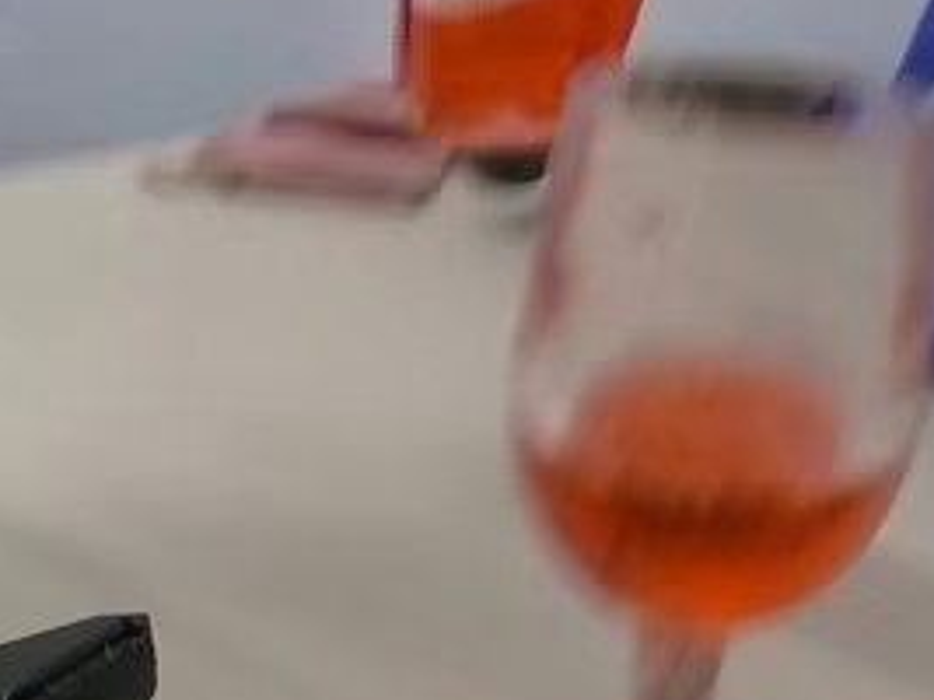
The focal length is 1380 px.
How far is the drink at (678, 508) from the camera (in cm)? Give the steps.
Physical span ~ 5.2 cm
Edges: (598, 584), (809, 385)
Span in the image = sqrt((809 - 598)**2 + (584 - 385)**2) = 290 px
Depth = focal length * physical span / span in the image = 1380 * 5.2 / 290 = 24.7 cm
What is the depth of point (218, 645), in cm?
38.5
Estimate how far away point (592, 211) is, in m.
0.22
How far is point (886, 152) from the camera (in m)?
0.21
